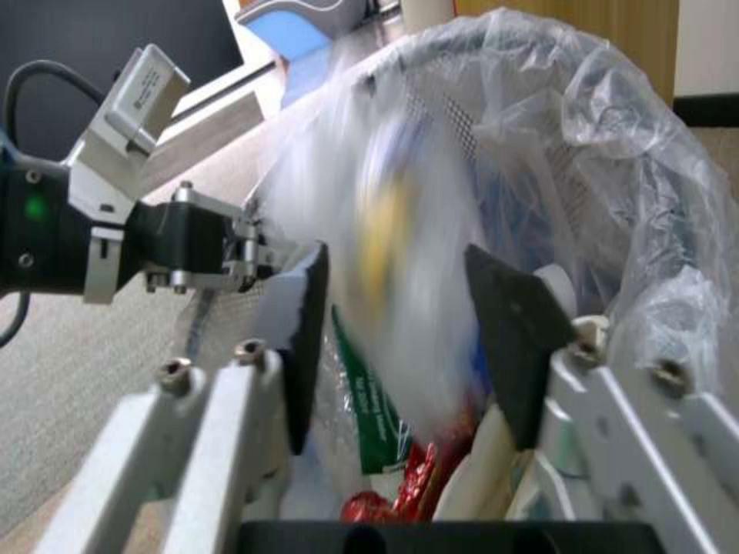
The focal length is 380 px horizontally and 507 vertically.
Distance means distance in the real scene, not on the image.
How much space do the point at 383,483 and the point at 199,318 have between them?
0.146 metres

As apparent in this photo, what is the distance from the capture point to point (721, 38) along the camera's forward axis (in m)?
0.711

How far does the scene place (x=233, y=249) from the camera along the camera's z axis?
0.763 ft

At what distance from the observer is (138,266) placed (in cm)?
20.9

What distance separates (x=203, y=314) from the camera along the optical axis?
0.233 metres

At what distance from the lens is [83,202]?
18.4 centimetres

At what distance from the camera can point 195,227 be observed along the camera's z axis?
8.03 inches

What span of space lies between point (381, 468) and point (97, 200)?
0.206 m

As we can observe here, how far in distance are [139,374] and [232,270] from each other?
97.3 centimetres

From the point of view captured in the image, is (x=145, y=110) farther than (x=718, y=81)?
No

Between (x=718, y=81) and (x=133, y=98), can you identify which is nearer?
(x=133, y=98)

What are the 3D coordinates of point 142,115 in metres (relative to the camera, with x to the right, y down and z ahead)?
(-0.120, -0.063, 0.196)

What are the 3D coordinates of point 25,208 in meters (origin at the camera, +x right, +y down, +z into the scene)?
(-0.158, -0.023, 0.171)

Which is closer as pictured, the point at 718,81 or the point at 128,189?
the point at 128,189

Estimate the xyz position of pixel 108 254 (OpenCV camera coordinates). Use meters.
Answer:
(-0.133, -0.008, 0.190)

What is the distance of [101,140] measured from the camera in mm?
192

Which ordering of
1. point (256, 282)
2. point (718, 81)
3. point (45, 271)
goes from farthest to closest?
point (718, 81), point (256, 282), point (45, 271)

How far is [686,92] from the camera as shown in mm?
783

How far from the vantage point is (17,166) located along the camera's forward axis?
6.64 inches

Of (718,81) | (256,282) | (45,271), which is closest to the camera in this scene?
(45,271)

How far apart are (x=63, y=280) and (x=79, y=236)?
0.72 inches

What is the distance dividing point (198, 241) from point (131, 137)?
0.053 meters

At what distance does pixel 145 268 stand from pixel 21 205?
0.056 metres
